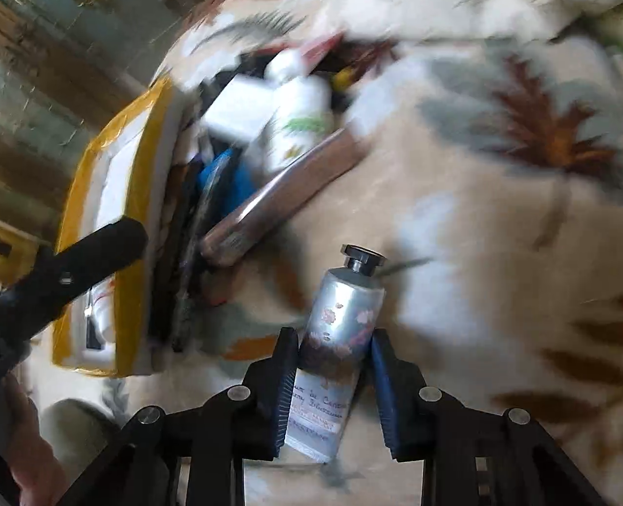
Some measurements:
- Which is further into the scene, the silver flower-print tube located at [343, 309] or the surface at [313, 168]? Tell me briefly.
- The surface at [313, 168] is the more distant one.
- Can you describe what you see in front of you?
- I'm looking down at a pale fabric printed with brown and grey-green leaves, with a small tube lying between my gripper's jaws. Beyond it is a jumbled pile of small items, including a white bottle and a shiny pinkish-brown case. A white box with yellow edges sits on the left, partly behind a black bar.
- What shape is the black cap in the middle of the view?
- It's short and round, with a flat top that flares out wider than its neck.
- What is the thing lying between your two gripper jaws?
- It's a small silver squeeze tube with a black cap, like a hand cream tube.
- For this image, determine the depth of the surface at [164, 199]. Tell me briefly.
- Its depth is about 240 mm.
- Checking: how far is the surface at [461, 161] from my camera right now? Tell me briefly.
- Its depth is about 131 mm.
